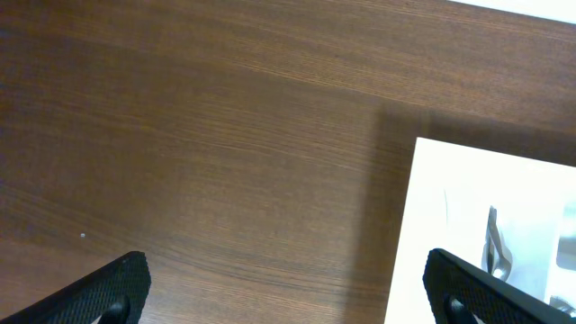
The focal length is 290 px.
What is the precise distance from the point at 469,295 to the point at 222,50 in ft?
1.277

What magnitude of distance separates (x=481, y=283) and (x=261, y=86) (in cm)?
35.3

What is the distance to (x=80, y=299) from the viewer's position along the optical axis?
0.216 ft

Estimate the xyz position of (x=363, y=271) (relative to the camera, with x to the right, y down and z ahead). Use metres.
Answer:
(0.095, 0.140, 0.376)

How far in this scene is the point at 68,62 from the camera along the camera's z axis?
1.271ft

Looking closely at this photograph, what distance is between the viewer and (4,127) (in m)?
0.383

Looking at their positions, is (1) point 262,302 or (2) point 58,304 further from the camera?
(1) point 262,302

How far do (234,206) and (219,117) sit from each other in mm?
118

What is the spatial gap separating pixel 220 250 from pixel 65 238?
0.204 meters

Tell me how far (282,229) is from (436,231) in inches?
7.91

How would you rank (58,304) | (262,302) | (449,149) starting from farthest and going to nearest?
1. (262,302)
2. (449,149)
3. (58,304)

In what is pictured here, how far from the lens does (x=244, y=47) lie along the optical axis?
1.278 feet

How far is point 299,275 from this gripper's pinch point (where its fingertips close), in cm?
30.2

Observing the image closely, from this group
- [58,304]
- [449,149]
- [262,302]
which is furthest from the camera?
[262,302]

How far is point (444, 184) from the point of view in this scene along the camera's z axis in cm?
37.9

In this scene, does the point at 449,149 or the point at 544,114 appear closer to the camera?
the point at 449,149

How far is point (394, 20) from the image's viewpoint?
0.392 m

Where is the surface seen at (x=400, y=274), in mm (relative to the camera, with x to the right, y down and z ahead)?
(142, 145, 374)

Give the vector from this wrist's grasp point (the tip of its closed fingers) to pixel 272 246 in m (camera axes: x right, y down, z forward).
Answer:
(-0.022, 0.074, 0.281)

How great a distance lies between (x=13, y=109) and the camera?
0.384 meters

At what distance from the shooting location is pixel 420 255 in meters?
0.376

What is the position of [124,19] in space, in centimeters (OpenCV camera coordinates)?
(-22.3, -19.4, 39.1)

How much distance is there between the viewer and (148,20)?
391 mm

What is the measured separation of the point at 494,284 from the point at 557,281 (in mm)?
440

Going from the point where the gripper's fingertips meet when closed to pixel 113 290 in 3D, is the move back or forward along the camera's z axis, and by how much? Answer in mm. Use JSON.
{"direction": "back", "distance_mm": 18}

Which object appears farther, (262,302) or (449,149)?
(262,302)

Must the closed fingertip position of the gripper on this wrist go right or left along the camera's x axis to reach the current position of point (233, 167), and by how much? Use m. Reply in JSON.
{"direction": "left", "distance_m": 0.072}
